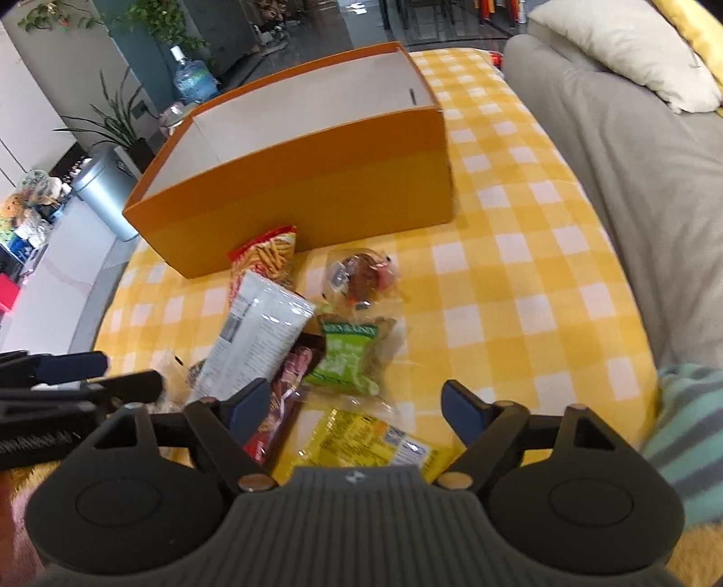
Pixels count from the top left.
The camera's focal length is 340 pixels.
Compare the depth of the spot at (110, 170) and the spot at (377, 435). Which is farther?
=> It's the spot at (110, 170).
Of the spot at (371, 282) and the spot at (159, 309), which one is farther from the camera?
=> The spot at (159, 309), I'd say.
From this vantage point, how far off is the spot at (261, 154)?
=> Roughly 22.4 cm from the viewpoint.
If I'm looking through this camera, how far away is the spot at (401, 362)?
=> 23.5 cm.
How far is the spot at (565, 194) from where the picture was taken?
=> I'd estimate 27.3 cm.
